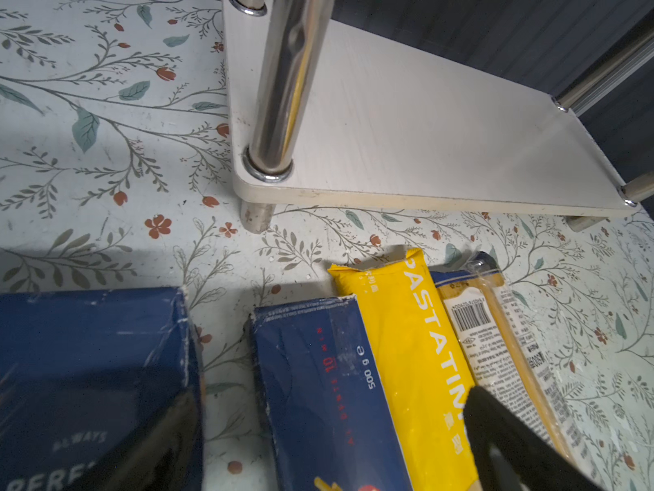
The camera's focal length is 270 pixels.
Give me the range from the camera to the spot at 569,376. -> The image puts the spot at 569,376 at a depth of 11 in.
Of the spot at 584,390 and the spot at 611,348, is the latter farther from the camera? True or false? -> true
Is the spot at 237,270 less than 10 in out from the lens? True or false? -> true
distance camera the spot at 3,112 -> In camera coordinates, the spot at 3,112 has a depth of 7 in.
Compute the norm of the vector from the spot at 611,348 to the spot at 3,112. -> A string stretched from the spot at 611,348 to the spot at 3,112 would measure 23 in.
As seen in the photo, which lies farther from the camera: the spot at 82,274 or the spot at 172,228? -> Of the spot at 82,274 and the spot at 172,228, the one with the larger depth is the spot at 172,228.
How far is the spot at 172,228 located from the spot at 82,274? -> The direct distance between the spot at 172,228 and the spot at 82,274 works out to 2 in.
